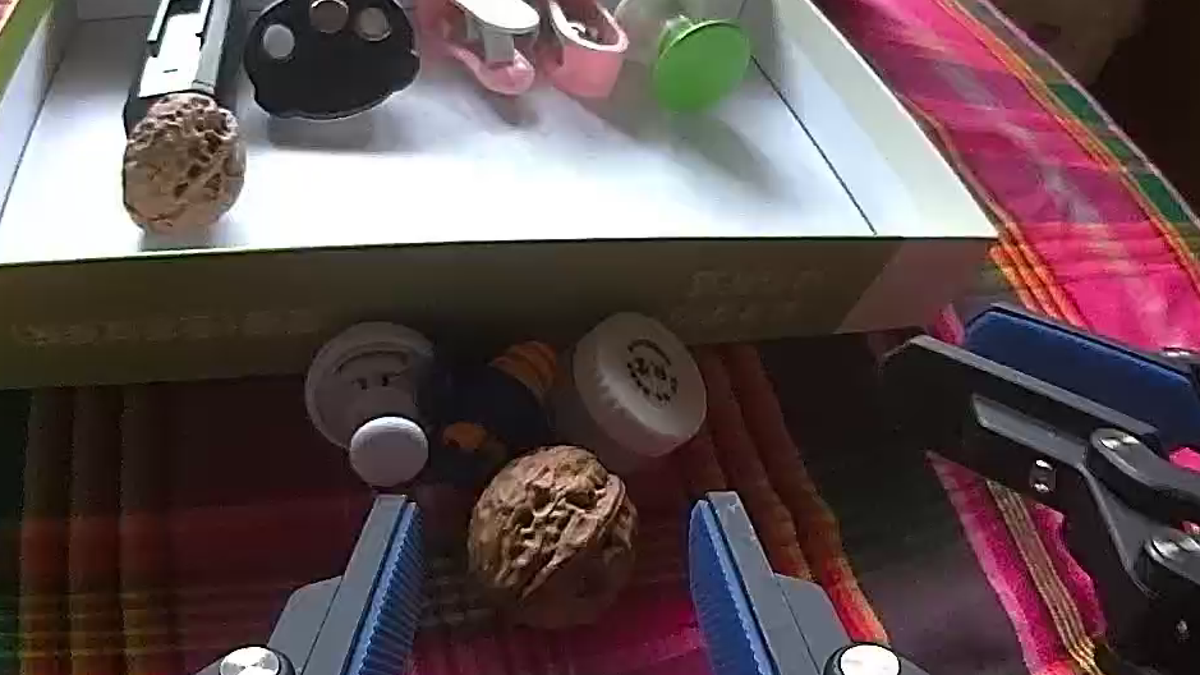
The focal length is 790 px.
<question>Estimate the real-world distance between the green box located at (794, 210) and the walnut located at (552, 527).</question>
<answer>137 mm</answer>
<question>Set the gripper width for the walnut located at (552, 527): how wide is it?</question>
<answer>27 mm</answer>
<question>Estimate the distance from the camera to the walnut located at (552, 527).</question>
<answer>118 mm</answer>
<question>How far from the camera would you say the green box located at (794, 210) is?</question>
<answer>218 mm</answer>
